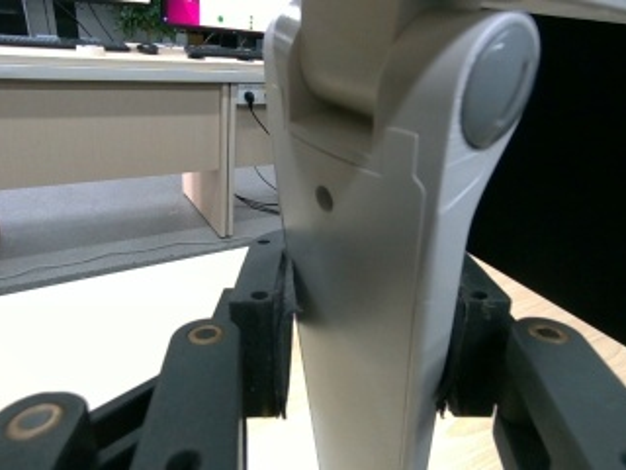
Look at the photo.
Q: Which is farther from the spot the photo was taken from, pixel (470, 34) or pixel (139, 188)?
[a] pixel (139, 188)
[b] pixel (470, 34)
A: a
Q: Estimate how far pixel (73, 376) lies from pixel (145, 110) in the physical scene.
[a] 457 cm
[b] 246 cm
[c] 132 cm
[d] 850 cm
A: c
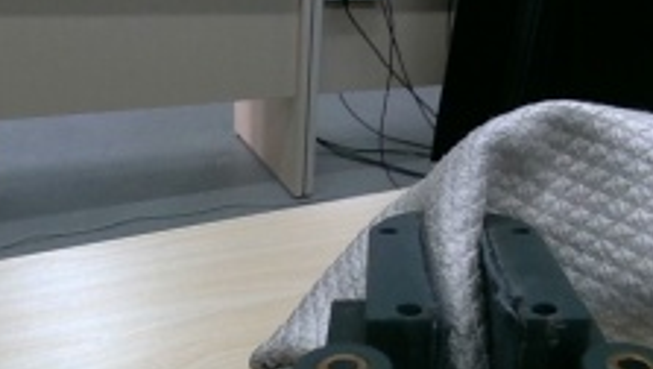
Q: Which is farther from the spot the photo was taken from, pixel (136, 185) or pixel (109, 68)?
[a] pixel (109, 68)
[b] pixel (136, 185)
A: b
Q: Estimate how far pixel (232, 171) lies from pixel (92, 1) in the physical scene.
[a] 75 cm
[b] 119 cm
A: a
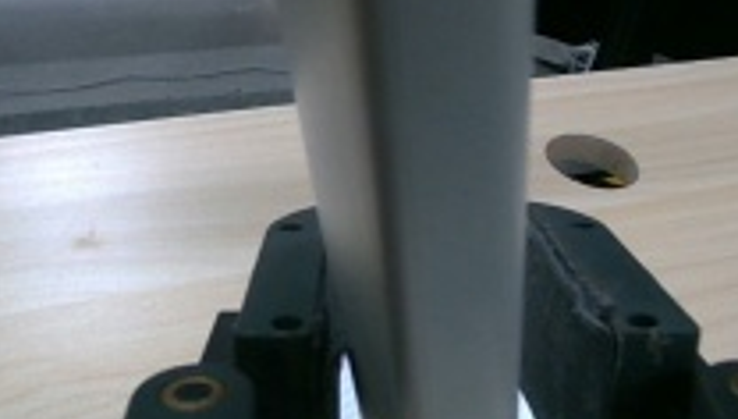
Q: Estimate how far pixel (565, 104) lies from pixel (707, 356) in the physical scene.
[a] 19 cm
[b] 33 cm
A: a
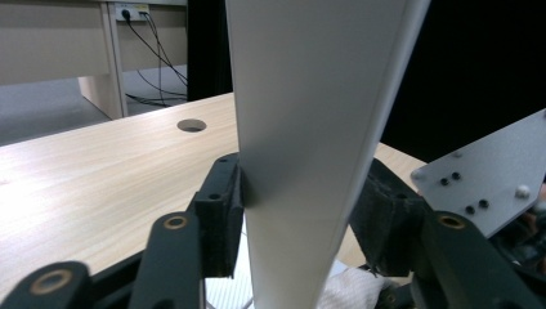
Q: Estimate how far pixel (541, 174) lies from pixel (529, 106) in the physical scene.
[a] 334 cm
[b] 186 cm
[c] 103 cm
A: c
